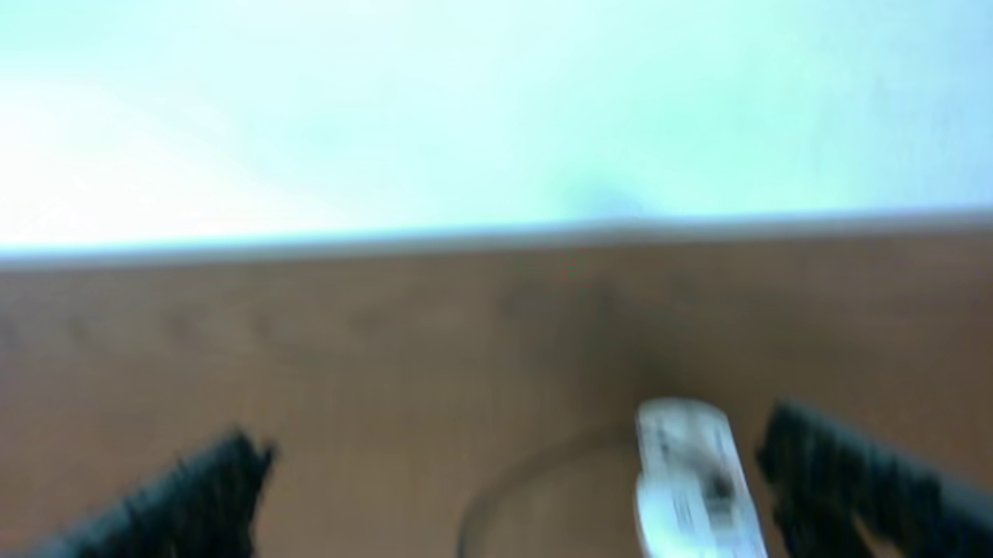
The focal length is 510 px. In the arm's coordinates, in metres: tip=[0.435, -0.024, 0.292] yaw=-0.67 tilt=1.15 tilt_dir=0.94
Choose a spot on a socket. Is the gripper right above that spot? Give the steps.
Socket: pixel (700, 475)
Where the gripper would land: below the picture
Error right in the picture ≈ 0.121 m
Error up in the picture ≈ 0.088 m
Picture right, in the arm's axes = (cos(yaw), sin(yaw)) = (cos(-0.67), sin(-0.67)) = (0.784, -0.621)
Picture up, in the arm's axes = (-sin(yaw), cos(yaw)) = (0.621, 0.784)
Move = error right × picture right + error up × picture up = 0.121 × (0.784, -0.621) + 0.088 × (0.621, 0.784) = (0.150, -0.006) m
New position = tip + move = (0.435, -0.024) + (0.150, -0.006) = (0.585, -0.030) m
Distance to move = √(0.150² + (-0.006)²) = 0.150 m
Lined up (within 0.02 m)? 0.150 ≥ 0.02, so no
